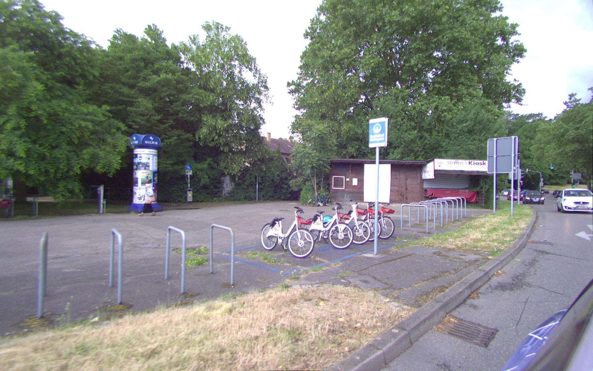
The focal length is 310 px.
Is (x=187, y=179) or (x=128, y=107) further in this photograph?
(x=187, y=179)

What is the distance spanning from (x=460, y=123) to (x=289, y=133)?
13550mm

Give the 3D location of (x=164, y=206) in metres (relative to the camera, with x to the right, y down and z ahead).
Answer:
(-8.73, 1.58, 20.96)

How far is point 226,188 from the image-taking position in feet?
86.1

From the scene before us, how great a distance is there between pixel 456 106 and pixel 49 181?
24810 mm

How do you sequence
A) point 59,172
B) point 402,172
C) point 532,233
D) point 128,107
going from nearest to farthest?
point 532,233
point 59,172
point 128,107
point 402,172

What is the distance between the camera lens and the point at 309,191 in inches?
810

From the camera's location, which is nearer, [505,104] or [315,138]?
[315,138]

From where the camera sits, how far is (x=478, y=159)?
59.1 feet

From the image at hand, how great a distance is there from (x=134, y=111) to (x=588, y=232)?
860 inches

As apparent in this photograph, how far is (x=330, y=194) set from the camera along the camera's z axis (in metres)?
19.4

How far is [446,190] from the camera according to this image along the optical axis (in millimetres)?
19131

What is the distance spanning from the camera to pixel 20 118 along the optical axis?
13.3 metres

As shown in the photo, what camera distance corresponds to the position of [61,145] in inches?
559

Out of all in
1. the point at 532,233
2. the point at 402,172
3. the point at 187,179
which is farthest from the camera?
the point at 187,179

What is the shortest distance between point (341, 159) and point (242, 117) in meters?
8.81

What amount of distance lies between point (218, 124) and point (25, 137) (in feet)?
33.2

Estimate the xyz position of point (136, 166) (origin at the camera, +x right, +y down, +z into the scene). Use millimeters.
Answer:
(-8346, -805, 16443)

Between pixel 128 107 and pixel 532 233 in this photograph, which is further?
pixel 128 107

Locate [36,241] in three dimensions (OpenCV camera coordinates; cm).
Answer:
(-672, 149, 804)

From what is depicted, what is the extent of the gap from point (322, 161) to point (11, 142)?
562 inches

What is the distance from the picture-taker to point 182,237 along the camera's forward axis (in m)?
9.27

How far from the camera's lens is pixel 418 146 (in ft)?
71.6
